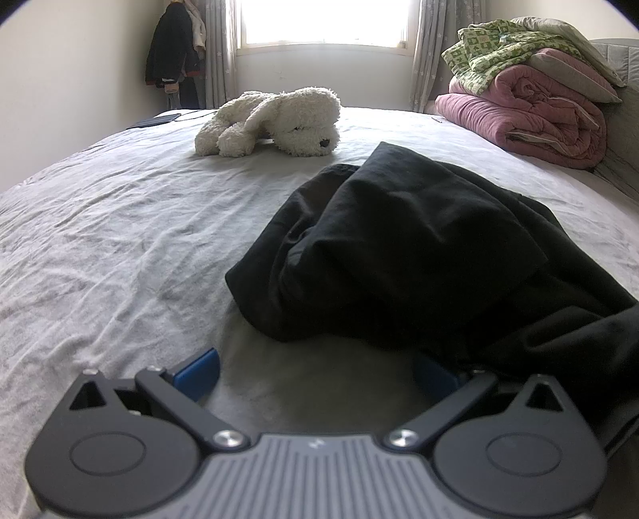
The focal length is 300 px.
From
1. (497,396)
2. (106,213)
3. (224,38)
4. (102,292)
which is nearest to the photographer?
(497,396)

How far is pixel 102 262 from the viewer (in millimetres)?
207

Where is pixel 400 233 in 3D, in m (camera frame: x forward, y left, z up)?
(0.125, -0.037, 0.020)

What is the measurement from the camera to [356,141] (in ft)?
1.83

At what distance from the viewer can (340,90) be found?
2027mm

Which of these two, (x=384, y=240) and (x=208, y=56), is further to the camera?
(x=208, y=56)

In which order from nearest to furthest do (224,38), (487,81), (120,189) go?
1. (120,189)
2. (487,81)
3. (224,38)

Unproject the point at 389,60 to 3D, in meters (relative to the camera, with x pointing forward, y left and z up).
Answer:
(1.824, -0.580, 1.734)

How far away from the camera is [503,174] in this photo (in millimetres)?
447

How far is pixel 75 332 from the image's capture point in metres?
0.14

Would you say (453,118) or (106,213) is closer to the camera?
(106,213)

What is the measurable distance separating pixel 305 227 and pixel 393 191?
0.06 metres

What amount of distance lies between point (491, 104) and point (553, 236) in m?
0.93

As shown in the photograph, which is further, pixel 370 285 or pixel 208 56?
pixel 208 56

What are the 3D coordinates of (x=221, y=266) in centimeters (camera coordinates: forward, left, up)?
(20.3, 6.6, 1.0)

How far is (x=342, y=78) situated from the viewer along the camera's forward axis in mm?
1971

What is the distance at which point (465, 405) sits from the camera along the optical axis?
0.07 m

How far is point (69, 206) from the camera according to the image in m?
0.33

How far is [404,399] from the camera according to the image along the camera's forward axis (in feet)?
0.41

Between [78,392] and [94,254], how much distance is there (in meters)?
0.21

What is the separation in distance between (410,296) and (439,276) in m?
0.02

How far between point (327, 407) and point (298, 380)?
0.02 meters

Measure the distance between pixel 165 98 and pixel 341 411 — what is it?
2.77 metres
